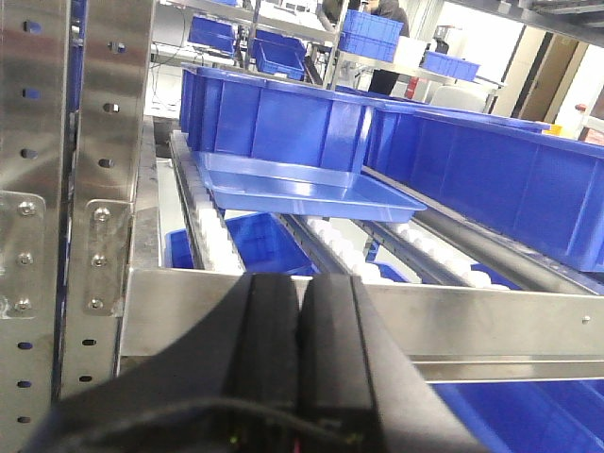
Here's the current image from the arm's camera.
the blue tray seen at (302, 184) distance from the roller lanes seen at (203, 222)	328 mm
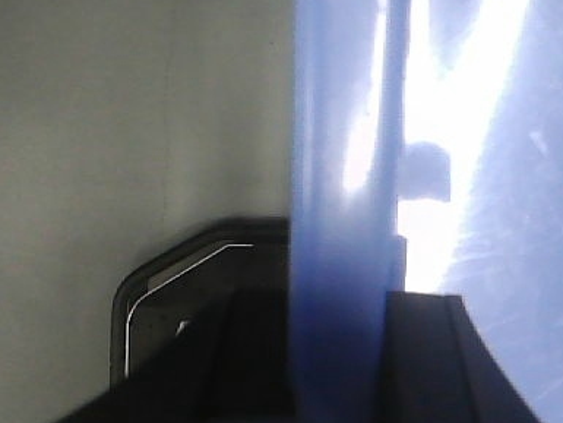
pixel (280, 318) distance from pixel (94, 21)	999 mm
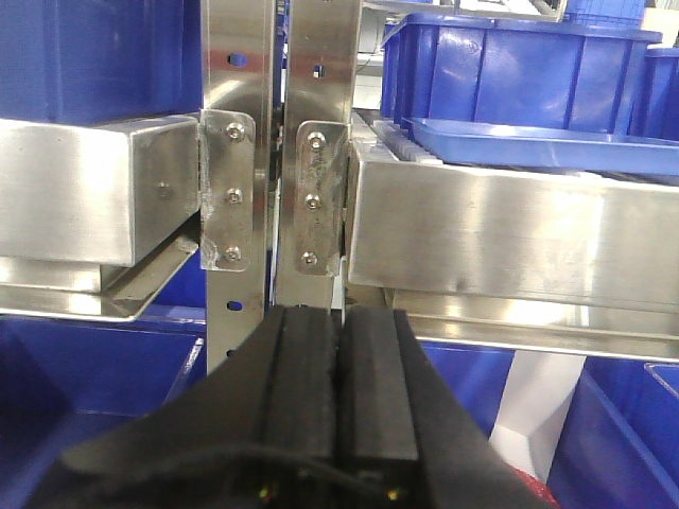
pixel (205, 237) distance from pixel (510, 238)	227 mm
